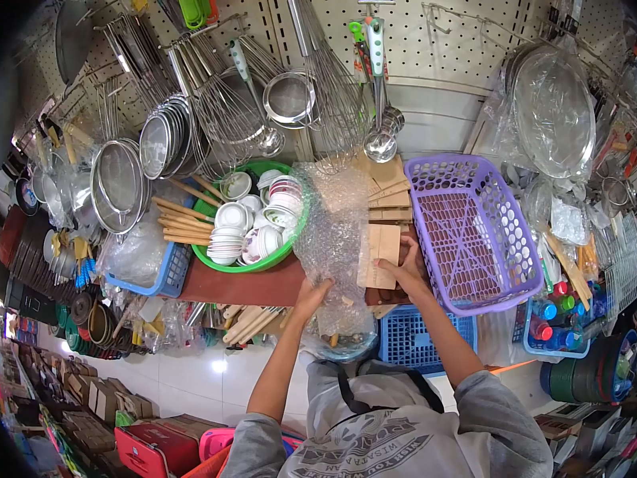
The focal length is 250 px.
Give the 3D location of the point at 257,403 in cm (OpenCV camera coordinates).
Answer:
(-11.6, 30.0, 36.6)

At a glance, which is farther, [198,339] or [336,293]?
[198,339]

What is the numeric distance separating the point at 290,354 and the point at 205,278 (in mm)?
405

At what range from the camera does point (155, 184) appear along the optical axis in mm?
692

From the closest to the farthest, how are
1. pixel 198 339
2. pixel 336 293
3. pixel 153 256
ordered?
1. pixel 336 293
2. pixel 153 256
3. pixel 198 339

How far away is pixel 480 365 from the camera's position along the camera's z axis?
0.34m

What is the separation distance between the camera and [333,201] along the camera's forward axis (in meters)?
0.56

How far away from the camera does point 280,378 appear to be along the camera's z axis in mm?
406

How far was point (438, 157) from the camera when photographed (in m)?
0.64

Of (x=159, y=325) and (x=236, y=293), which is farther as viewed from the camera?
(x=159, y=325)

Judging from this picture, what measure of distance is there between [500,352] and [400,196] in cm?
84.4

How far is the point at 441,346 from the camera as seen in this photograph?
39.7cm

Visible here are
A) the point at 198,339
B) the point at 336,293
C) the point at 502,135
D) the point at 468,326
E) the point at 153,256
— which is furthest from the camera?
the point at 198,339

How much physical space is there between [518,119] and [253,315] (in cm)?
109.4

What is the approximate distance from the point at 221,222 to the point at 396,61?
54.1cm

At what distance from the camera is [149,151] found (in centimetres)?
39.6

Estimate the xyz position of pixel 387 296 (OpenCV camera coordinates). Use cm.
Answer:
(17.6, 14.9, 60.2)

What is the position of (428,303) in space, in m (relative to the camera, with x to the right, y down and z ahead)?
(0.213, 0.125, 0.430)

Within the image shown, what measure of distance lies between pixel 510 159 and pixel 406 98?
0.31m

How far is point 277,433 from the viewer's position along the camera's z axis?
32.2cm

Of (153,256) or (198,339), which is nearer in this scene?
(153,256)

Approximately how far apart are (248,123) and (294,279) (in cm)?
40.4

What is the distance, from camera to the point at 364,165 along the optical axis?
0.59 meters
